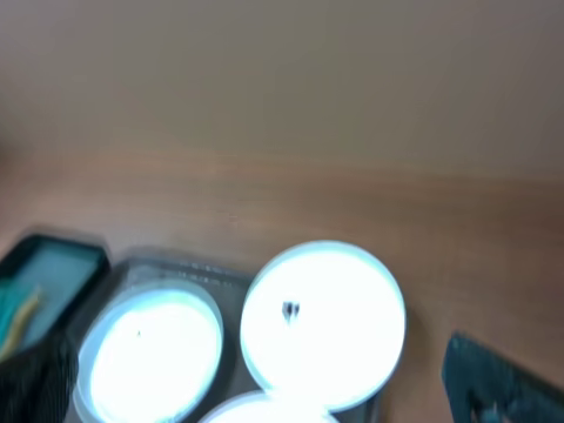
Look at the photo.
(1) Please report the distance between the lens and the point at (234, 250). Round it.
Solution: The point at (234, 250) appears at a camera distance of 0.58 m.
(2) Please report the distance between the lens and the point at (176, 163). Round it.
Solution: The point at (176, 163) appears at a camera distance of 0.76 m.
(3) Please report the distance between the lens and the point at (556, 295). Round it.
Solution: The point at (556, 295) appears at a camera distance of 0.46 m.
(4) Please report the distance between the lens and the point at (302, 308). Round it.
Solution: The point at (302, 308) appears at a camera distance of 0.47 m.
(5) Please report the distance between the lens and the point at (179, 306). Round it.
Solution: The point at (179, 306) appears at a camera distance of 0.51 m.
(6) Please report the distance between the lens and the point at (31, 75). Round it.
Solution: The point at (31, 75) appears at a camera distance of 0.73 m.
